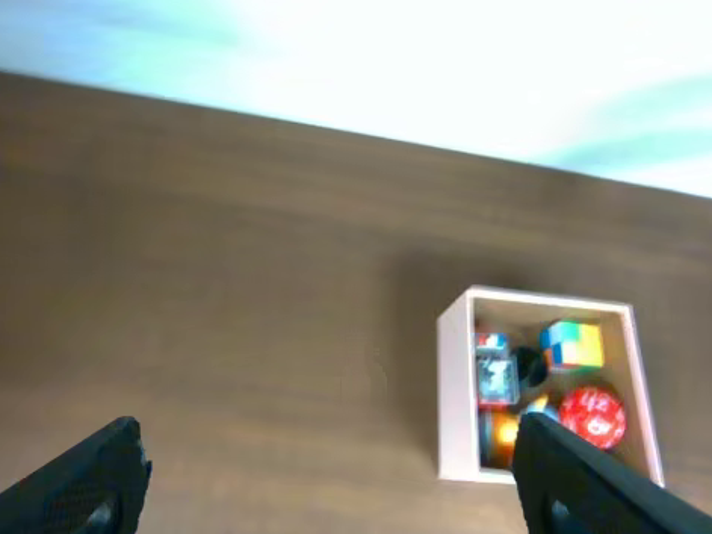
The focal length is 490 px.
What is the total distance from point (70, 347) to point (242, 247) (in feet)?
0.743

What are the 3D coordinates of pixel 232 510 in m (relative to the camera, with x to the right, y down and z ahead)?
(-0.128, 0.250, 0.496)

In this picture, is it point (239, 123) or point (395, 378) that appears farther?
point (239, 123)

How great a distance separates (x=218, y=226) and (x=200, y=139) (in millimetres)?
140

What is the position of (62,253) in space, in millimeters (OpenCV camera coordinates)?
(-356, -17, 578)

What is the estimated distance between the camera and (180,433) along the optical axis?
0.518 meters

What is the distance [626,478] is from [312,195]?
0.617m

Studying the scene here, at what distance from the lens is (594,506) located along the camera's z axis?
0.069 meters

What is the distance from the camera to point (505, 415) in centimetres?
53.4

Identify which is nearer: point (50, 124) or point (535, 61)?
point (535, 61)

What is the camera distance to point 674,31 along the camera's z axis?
535 millimetres

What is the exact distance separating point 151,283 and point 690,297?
0.713 m

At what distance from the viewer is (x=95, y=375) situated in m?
0.528

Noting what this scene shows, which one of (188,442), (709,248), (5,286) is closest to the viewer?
(188,442)

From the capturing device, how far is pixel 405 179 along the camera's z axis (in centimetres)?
69.8

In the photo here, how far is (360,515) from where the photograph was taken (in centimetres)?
51.4

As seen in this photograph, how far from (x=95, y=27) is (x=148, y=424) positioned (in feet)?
1.576

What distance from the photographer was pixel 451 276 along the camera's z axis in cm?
64.6

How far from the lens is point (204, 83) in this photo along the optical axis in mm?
657

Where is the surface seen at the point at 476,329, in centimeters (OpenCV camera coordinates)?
(14.9, 7.7, 61.4)

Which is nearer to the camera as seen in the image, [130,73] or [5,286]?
[5,286]

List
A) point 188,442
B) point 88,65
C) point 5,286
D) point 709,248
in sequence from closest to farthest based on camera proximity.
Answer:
point 188,442 → point 5,286 → point 88,65 → point 709,248

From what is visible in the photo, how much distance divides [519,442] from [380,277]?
0.534 m
